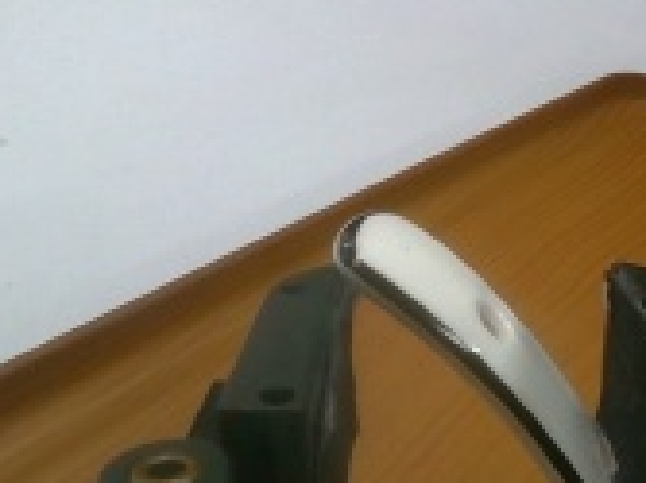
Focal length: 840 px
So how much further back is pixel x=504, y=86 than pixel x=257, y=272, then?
about 13.5 centimetres
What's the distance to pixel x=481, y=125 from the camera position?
about 31.1 centimetres
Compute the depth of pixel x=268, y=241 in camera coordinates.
about 21.1 centimetres
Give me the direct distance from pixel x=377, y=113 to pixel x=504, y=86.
about 7.0 centimetres
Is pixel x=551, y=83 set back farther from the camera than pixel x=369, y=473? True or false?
true
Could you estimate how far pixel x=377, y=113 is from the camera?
about 30.3 centimetres
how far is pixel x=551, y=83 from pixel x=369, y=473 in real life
about 23.8 centimetres
